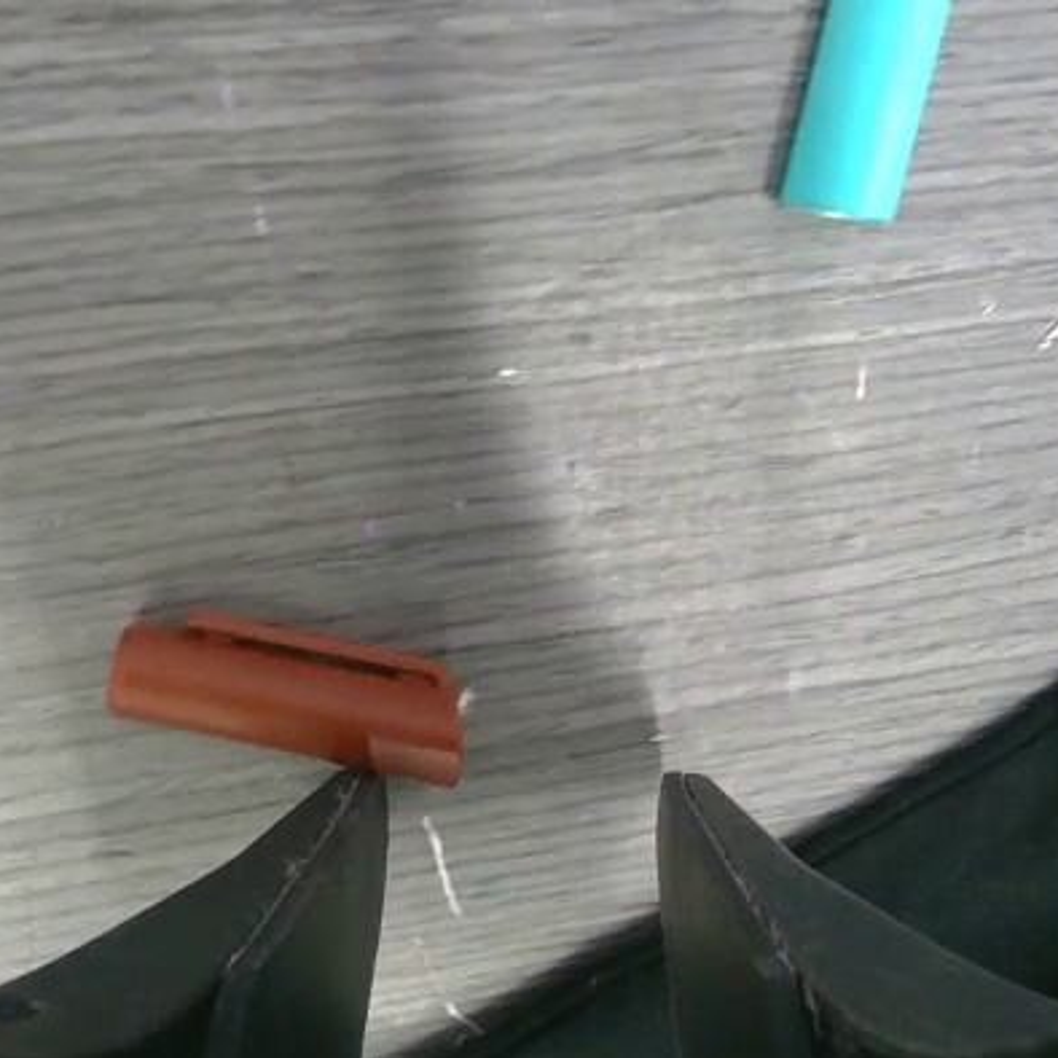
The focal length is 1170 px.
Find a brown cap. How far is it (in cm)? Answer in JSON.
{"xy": [350, 704], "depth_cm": 13.6}
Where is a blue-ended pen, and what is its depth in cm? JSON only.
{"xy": [849, 146], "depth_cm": 12.1}
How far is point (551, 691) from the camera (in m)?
0.15
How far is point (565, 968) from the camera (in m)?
0.17
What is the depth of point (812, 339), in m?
0.14
